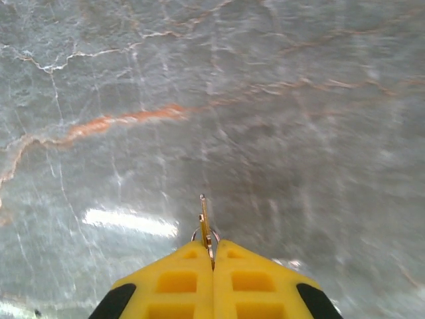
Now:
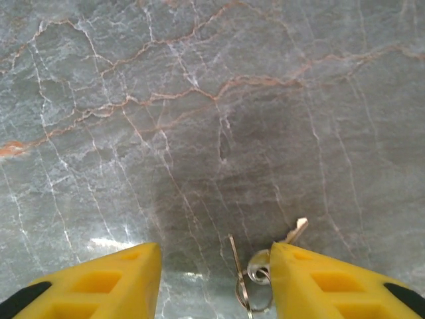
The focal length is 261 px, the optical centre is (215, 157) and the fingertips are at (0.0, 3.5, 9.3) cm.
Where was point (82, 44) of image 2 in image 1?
[267, 21]
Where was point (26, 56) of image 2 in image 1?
[205, 24]
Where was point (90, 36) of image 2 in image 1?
[277, 15]
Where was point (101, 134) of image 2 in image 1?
[267, 110]
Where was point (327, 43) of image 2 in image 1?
out of view
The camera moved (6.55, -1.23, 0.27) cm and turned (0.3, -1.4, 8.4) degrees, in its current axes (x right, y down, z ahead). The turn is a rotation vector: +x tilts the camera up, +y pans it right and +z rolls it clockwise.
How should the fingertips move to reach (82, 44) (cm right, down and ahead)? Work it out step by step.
In image 1: (267, 21)
Lens distortion: small
Without the rotation = (267, 21) rotated by (-0.3, 1.4, -8.4) degrees = (253, 16)
Parallax in x = 253 - 82 = 171 px
Pixels from centre = 253 - 215 = 38 px
Depth = (focal length * move right - pixels from centre * move ahead) / parallax = (261 * 6.55 - 38 * 0.27) / 171 = (1709.55 - 10.26) / 171 = 1699.29 / 171 = 9.9 cm
Right of the camera = (x - centre x) * depth / focal length = (82 - 215) * 9.9 / 261 = -5.0 cm
Down from the camera = (y - centre y) * depth / focal length = (44 - 157) * 9.9 / 261 = -4.3 cm
From the fingertips = (right, down, depth) - fingertips = (-5.0, -4.3, 9.9) - (0.0, 3.5, 9.3) = (-5.0, -7.8, 0.6) cm
Between the fingers? no
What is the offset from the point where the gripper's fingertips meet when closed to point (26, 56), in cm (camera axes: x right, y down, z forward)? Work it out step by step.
In image 1: (205, 24)
Lens distortion: small
Without the rotation = (205, 24) rotated by (-0.3, 1.4, -8.4) degrees = (192, 28)
Parallax in x = 192 - 26 = 166 px
Pixels from centre = 192 - 215 = -23 px
Depth = (focal length * move right - pixels from centre * move ahead) / parallax = (261 * 6.55 - (-23) * 0.27) / 166 = (1709.55 - (-6.21)) / 166 = 1715.76 / 166 = 10.3 cm
Right of the camera = (x - centre x) * depth / focal length = (26 - 215) * 10.3 / 261 = -7.5 cm
Down from the camera = (y - centre y) * depth / focal length = (56 - 157) * 10.3 / 261 = -4.0 cm
From the fingertips = (right, down, depth) - fingertips = (-7.5, -4.0, 10.3) - (0.0, 3.5, 9.3) = (-7.5, -7.5, 1.0) cm
Between the fingers? no
